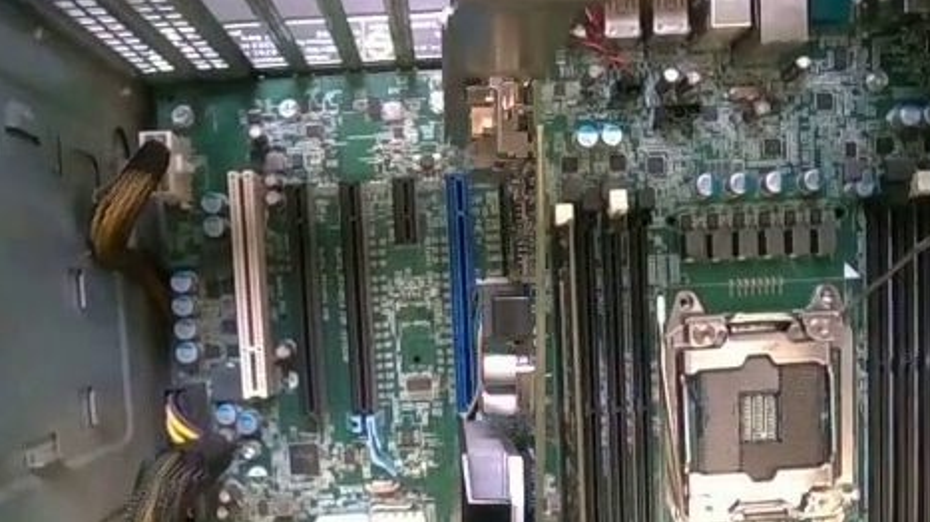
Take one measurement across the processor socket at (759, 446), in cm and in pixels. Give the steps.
Real size: about 8.2 cm
Edge pixels: (754, 314), (763, 519)
Size in the image = sqrt((763 - 754)^2 + (519 - 314)^2) = 205 px
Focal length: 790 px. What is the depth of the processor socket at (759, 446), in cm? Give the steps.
Depth = focal length * real size / size in the image = 790 * 8.2 / 205 = 31.6 cm
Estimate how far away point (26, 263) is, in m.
0.221
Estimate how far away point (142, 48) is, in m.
0.265
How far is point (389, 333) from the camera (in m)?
0.310
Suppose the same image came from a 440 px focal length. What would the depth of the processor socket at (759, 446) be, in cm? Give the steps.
Depth = focal length * real size / size in the image = 440 * 8.2 / 205 = 17.6 cm
